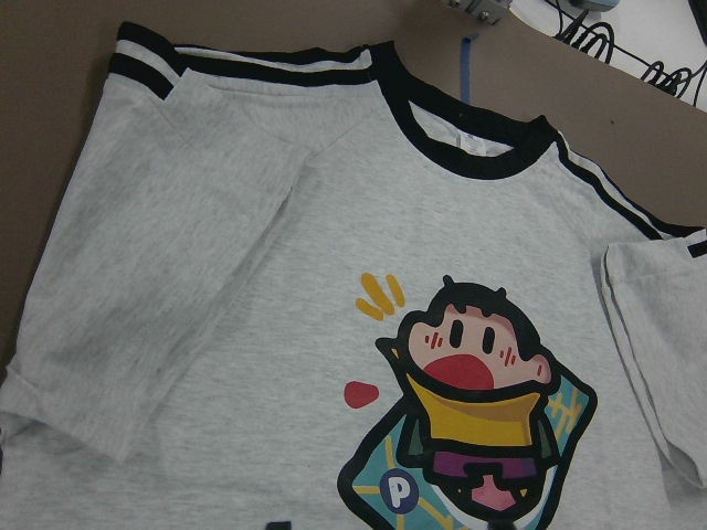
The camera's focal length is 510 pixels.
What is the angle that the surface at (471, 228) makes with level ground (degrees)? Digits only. 3
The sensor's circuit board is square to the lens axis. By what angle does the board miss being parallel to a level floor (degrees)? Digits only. 31
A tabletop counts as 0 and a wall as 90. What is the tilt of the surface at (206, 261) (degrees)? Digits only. 21
